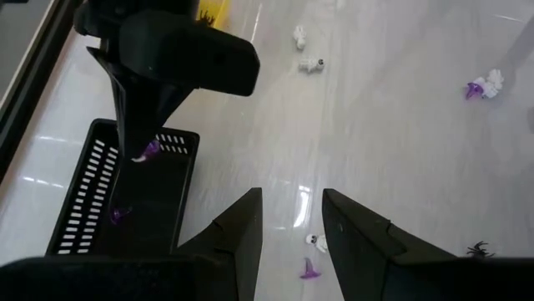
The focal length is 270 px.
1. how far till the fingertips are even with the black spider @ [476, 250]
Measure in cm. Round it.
Approximately 17 centimetres
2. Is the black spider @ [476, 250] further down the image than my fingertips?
Yes
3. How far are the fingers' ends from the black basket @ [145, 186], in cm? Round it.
Approximately 25 centimetres
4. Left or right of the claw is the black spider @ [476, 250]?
Right
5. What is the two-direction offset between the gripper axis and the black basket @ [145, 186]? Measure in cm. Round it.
15 centimetres left, 9 centimetres down
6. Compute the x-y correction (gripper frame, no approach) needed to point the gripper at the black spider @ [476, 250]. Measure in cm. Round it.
24 centimetres right, 17 centimetres down
